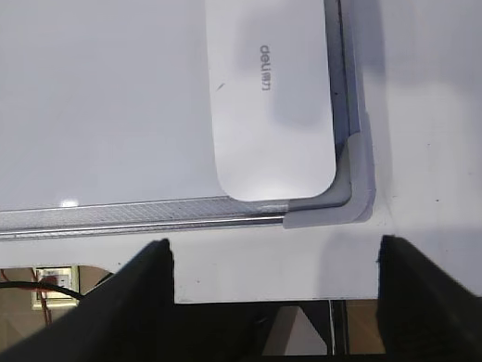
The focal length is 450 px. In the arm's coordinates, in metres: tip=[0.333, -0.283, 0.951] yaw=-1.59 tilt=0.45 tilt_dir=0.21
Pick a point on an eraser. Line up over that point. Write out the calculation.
Eraser: pixel (270, 76)
Spot straight below the gripper: (295, 219)
Error right in the image ≈ -0.011 m
Error up in the image ≈ 0.075 m
Image right, in the arm's axes = (cos(yaw), sin(yaw)) = (cos(-1.59), sin(-1.59)) = (-0.019, -1.000)
Image up, in the arm's axes = (-sin(yaw), cos(yaw)) = (1.000, -0.019)
Move = error right × image right + error up × image up = -0.011 × (-0.019, -1.000) + 0.075 × (1.000, -0.019) = (0.075, 0.010) m
New position = tip + move = (0.333, -0.283) + (0.075, 0.010) = (0.408, -0.273) m
Distance to move = √(0.075² + 0.010²) = 0.076 m
Already lined up (within 0.02 m)? 0.076 ≥ 0.02, so no
